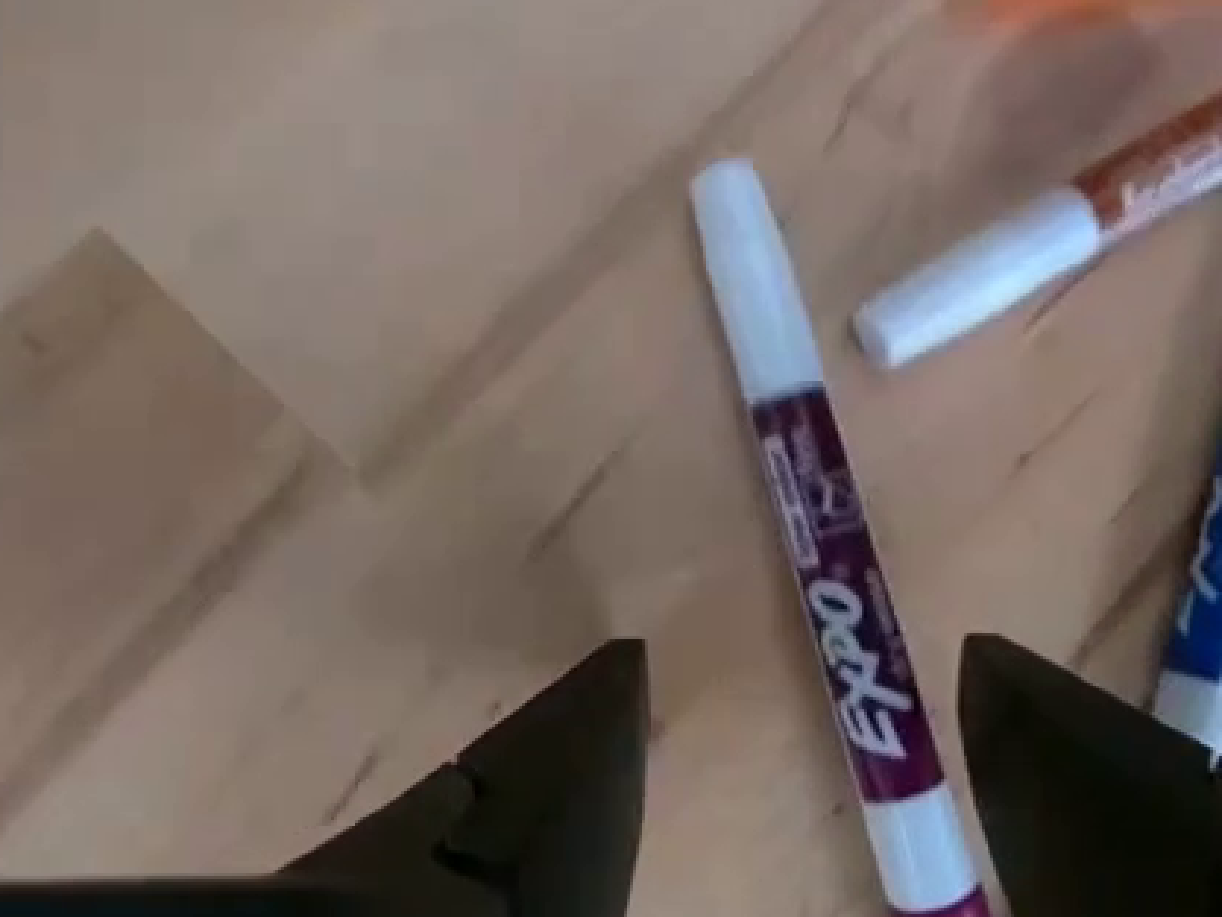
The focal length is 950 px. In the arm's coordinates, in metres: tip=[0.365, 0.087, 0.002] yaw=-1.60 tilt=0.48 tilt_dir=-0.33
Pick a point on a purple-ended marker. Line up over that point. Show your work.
Purple-ended marker: at (819, 584)
Going straight down, the gripper lands at: (802, 669)
Offset right in the image ≈ 0.002 m
Offset up in the image ≈ 0.010 m
Image right, in the arm's axes = (cos(yaw), sin(yaw)) = (cos(-1.60), sin(-1.60)) = (-0.029, -1.000)
Image up, in the arm's axes = (-sin(yaw), cos(yaw)) = (1.000, -0.029)
Move = offset right * image right + offset up * image up = 0.002 * (-0.029, -1.000) + 0.010 * (1.000, -0.029) = (0.010, -0.002) m
Goal = tip + move = (0.365, 0.087) + (0.010, -0.002) = (0.375, 0.085) m
Distance to move = sqrt(0.010^2 + (-0.002)^2) = 0.010 m
Lined up to begin with (within 0.02 m)? 0.010 < 0.02, so yes
